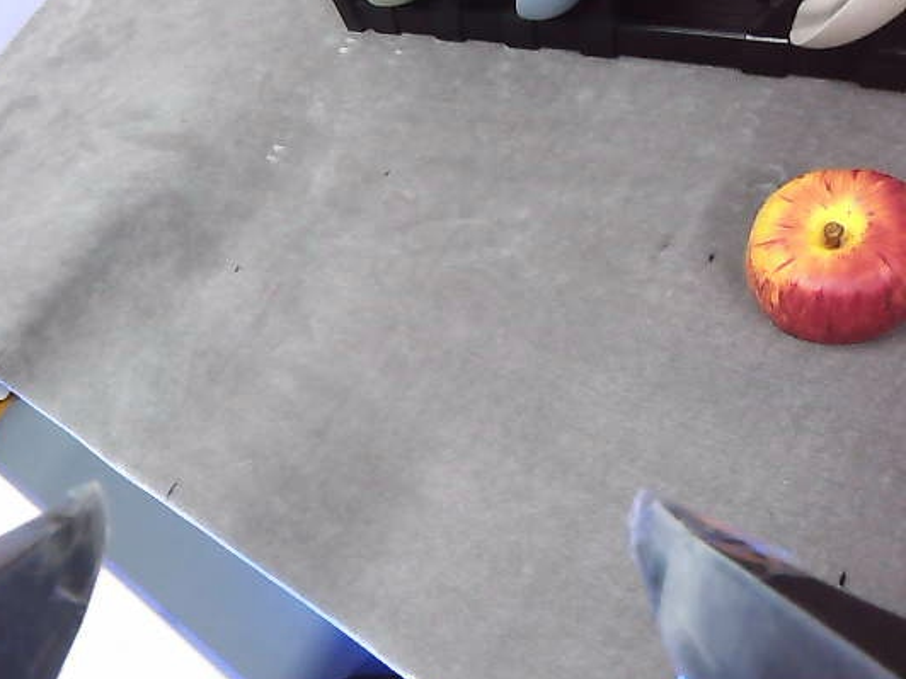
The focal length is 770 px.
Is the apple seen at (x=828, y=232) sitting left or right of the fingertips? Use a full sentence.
The lateral correction needed for the apple seen at (x=828, y=232) is to the right.
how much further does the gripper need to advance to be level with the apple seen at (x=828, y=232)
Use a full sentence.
Ignoring sideways offset, the apple seen at (x=828, y=232) is ahead of the fingertips along the approach axis by 19.4 cm.
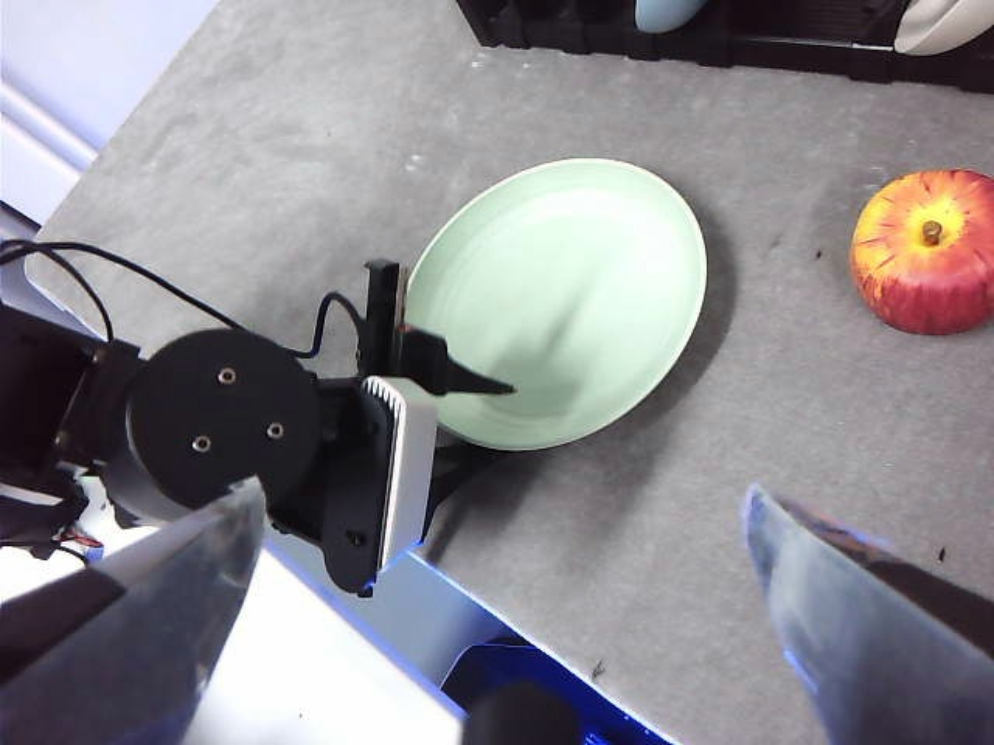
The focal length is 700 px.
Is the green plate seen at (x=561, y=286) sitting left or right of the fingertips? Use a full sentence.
The lateral correction needed for the green plate is to the right.
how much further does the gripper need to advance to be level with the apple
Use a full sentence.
Ignoring sideways offset, the apple is ahead of the fingertips along the approach axis by 18.7 cm.
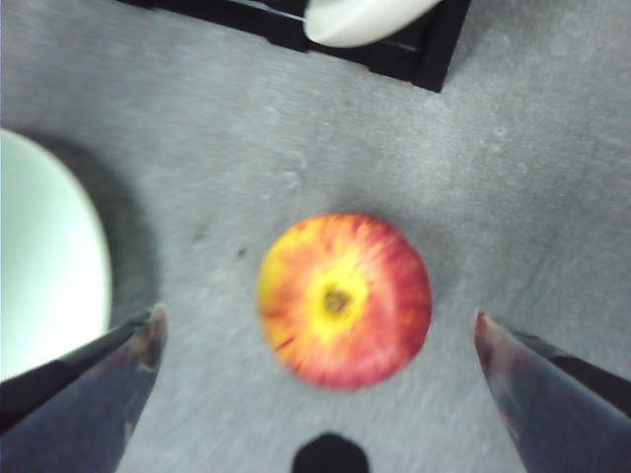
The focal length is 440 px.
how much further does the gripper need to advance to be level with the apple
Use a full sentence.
Ignoring sideways offset, the apple is ahead of the fingertips along the approach axis by 2.6 cm.
